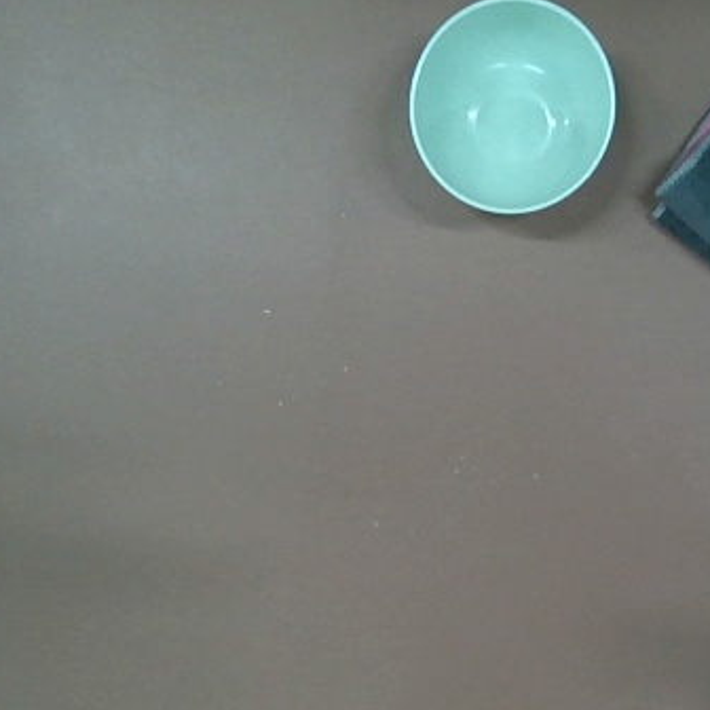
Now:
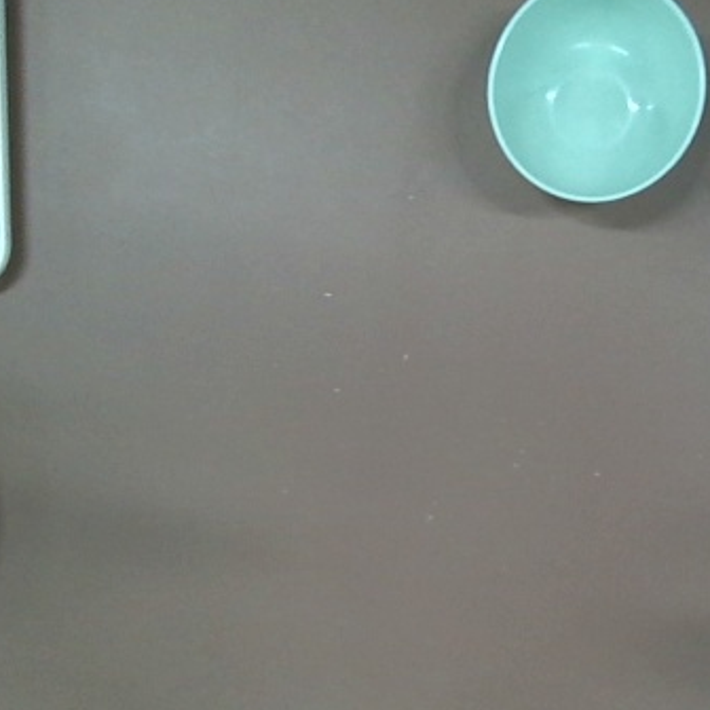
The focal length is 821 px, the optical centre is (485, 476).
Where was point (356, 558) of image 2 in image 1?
[305, 568]
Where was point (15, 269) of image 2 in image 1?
out of view
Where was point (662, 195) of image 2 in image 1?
[583, 205]
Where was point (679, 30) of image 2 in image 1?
[589, 49]
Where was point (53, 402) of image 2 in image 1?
[0, 426]
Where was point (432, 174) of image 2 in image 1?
[362, 192]
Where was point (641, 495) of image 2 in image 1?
[579, 495]
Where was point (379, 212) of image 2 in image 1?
[313, 230]
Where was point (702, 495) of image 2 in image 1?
[637, 493]
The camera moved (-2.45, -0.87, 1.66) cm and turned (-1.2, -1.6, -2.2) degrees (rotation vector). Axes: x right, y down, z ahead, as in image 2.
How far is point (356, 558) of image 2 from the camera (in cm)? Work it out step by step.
Match in image 1: (305, 568)
Lens distortion: small
With the camera's turn undone = (305, 568) rotated by (1.2, 1.6, 2.2) degrees = (326, 544)
Disparity in x = 326 - 356 = -30 px
Pixels from centre = 326 - 485 = -159 px
Depth = (focal length * move right - pixels from centre * move ahead) / disparity = (821 * (-2.45) - (-159) * 1.66) / (-30) = (-2011.45 - (-263.94)) / (-30) = -1747.51 / (-30) = 58.3 cm
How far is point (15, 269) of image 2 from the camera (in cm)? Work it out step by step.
Match in image 1: out of view, so can't triangulate
Depth ≈ 55.8 cm
